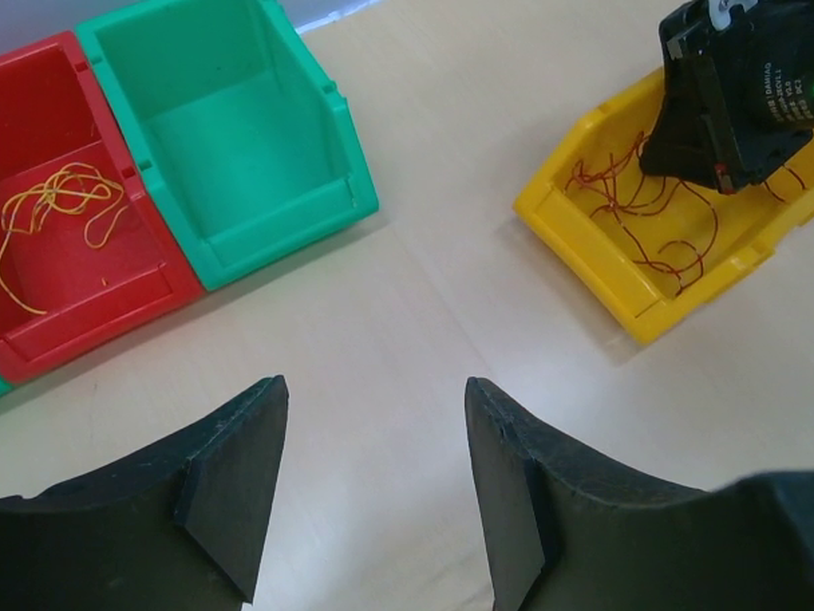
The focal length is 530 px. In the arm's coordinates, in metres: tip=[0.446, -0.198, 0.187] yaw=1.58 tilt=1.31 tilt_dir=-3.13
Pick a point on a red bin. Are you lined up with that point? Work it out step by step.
Red bin: pixel (36, 110)
Where the gripper would land if lowered vertically: (394, 475)
Gap right in the picture: about -0.233 m
Gap up in the picture: about 0.227 m
Picture right, in the arm's axes = (cos(yaw), sin(yaw)) = (cos(1.58), sin(1.58)) = (-0.009, 1.000)
Picture up, in the arm's axes = (-sin(yaw), cos(yaw)) = (-1.000, -0.009)
Move = gap right * picture right + gap up * picture up = -0.233 * (-0.009, 1.000) + 0.227 * (-1.000, -0.009) = (-0.225, -0.235) m
New position = tip + move = (0.446, -0.198) + (-0.225, -0.235) = (0.221, -0.433) m
Length of the move = sqrt((-0.225)^2 + (-0.235)^2) = 0.325 m
Lined up (within 0.02 m)? 0.325 >= 0.02, so no
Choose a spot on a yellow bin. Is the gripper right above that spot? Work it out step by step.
Yellow bin: pixel (655, 247)
Where the gripper would land if lowered vertically: (394, 475)
Gap right in the picture: about 0.177 m
Gap up in the picture: about 0.145 m
Picture right, in the arm's axes = (cos(yaw), sin(yaw)) = (cos(1.58), sin(1.58)) = (-0.009, 1.000)
Picture up, in the arm's axes = (-sin(yaw), cos(yaw)) = (-1.000, -0.009)
Move = gap right * picture right + gap up * picture up = 0.177 * (-0.009, 1.000) + 0.145 * (-1.000, -0.009) = (-0.147, 0.176) m
New position = tip + move = (0.446, -0.198) + (-0.147, 0.176) = (0.299, -0.022) m
Length of the move = sqrt((-0.147)^2 + 0.176^2) = 0.229 m
Lined up (within 0.02 m)? 0.229 >= 0.02, so no
